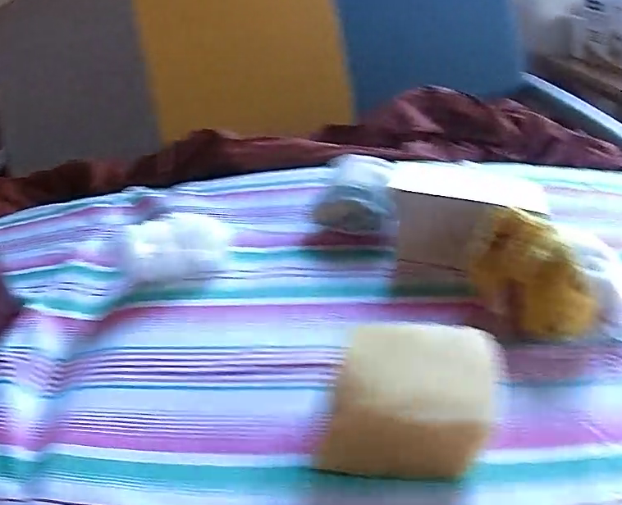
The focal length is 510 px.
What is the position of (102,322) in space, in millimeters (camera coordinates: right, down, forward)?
(-123, 40, 281)

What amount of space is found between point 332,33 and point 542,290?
0.804 metres

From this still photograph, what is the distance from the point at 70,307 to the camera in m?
0.301

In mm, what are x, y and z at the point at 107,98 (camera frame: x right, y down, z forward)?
(-381, -329, 933)

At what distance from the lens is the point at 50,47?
2.968 feet

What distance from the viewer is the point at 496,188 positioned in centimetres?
30.4

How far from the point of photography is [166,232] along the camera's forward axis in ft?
0.964

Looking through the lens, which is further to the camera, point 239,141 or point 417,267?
point 239,141

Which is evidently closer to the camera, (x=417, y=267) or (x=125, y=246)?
(x=125, y=246)

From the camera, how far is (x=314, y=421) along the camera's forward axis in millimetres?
202

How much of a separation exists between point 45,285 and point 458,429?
0.965 feet

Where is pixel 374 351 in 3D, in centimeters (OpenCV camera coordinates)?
(2.4, 3.6, 18.7)

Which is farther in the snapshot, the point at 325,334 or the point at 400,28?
the point at 400,28

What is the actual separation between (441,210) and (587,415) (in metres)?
0.145

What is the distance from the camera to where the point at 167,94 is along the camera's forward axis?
93.3 cm

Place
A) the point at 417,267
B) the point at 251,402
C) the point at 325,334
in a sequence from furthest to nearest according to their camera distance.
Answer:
the point at 417,267
the point at 325,334
the point at 251,402

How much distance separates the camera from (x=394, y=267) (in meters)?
0.316

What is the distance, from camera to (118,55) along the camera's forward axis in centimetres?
91.0

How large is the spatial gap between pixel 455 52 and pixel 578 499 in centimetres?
92.2

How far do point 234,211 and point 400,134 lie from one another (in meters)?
0.285

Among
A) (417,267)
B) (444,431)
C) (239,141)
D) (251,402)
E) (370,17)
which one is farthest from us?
(370,17)

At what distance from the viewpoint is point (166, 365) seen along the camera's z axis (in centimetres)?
23.8

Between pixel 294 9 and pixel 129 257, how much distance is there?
778 millimetres
